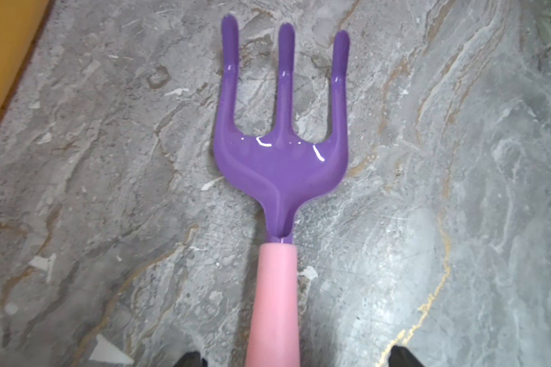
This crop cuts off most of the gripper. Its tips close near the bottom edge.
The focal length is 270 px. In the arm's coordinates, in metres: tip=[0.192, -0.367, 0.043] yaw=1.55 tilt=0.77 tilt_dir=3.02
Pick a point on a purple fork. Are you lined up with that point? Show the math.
Purple fork: at (282, 157)
Going straight down, the gripper lands at: (293, 354)
Offset right in the picture ~ -0.005 m
Offset up in the picture ~ 0.081 m
Picture right, in the arm's axes = (cos(yaw), sin(yaw)) = (cos(1.55), sin(1.55)) = (0.021, 1.000)
Picture up, in the arm's axes = (-sin(yaw), cos(yaw)) = (-1.000, 0.021)
Move = offset right * picture right + offset up * picture up = -0.005 * (0.021, 1.000) + 0.081 * (-1.000, 0.021) = (-0.081, -0.003) m
Target = tip + move = (0.192, -0.367) + (-0.081, -0.003) = (0.111, -0.370) m
Length of the move = sqrt((-0.081)**2 + (-0.003)**2) = 0.081 m
Lined up (within 0.02 m)? 0.081 >= 0.02, so no
